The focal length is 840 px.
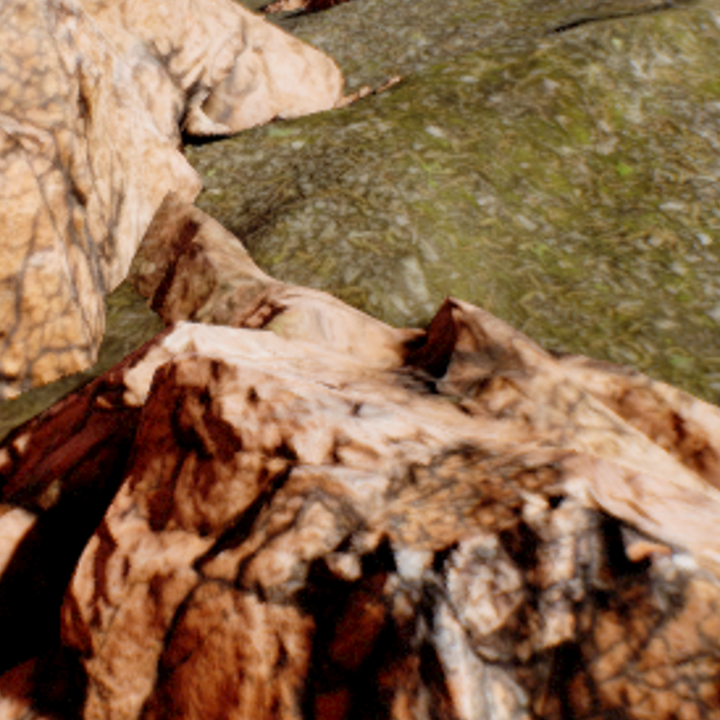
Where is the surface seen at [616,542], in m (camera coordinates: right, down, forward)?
(3.89, 2.70, 15.33)

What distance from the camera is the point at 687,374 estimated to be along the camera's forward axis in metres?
32.9

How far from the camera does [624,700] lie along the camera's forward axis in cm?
1440

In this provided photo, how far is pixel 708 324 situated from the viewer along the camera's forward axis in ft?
118

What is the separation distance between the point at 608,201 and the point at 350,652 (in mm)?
33750

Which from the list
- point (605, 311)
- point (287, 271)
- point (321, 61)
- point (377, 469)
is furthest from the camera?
point (321, 61)

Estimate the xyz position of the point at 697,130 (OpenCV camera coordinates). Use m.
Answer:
(18.26, -13.14, 49.24)

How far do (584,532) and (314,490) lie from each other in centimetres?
462

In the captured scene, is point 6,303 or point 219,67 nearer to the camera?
point 6,303

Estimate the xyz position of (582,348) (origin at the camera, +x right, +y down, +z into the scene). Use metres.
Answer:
(7.85, -0.80, 33.63)

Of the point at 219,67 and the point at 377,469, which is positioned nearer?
the point at 377,469

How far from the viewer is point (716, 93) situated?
52.7 meters

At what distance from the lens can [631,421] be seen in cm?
2734

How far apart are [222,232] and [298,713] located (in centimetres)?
2329

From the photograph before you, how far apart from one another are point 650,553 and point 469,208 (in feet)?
85.7

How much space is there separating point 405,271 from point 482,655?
21.6 metres

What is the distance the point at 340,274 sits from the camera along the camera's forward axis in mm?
33717

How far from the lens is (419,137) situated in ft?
142

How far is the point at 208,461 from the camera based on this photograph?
18.4m

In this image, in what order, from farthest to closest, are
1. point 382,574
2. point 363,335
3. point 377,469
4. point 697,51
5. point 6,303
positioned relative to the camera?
point 697,51, point 363,335, point 6,303, point 377,469, point 382,574

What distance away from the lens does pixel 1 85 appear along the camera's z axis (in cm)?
2533

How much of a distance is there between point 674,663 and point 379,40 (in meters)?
63.9

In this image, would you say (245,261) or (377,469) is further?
(245,261)
